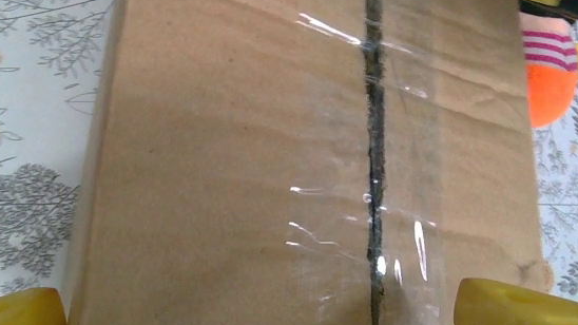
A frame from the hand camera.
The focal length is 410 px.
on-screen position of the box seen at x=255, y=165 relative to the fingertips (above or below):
above
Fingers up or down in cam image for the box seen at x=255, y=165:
up
